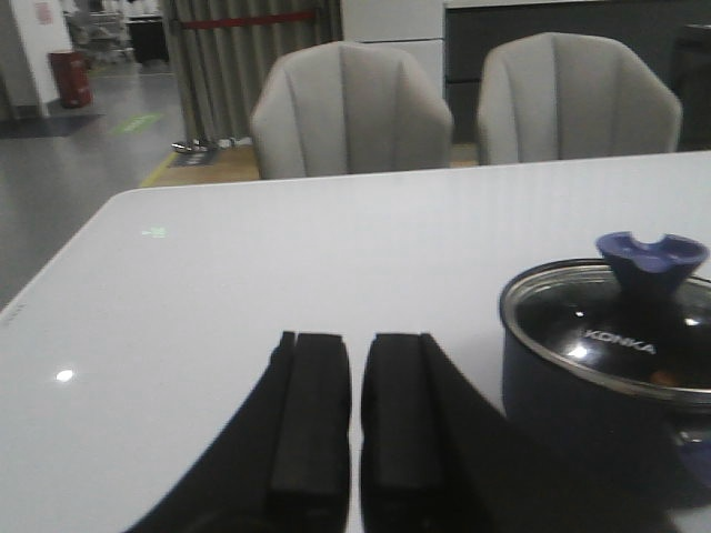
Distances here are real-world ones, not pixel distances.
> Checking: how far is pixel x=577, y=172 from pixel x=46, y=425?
778 millimeters.
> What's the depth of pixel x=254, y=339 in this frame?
500 millimeters.
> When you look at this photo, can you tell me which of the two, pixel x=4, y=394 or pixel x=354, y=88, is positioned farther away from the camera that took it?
Pixel x=354, y=88.
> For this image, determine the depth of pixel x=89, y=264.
633 millimeters.
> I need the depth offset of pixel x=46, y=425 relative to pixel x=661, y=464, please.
119 millimeters.
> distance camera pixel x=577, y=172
866 millimeters.
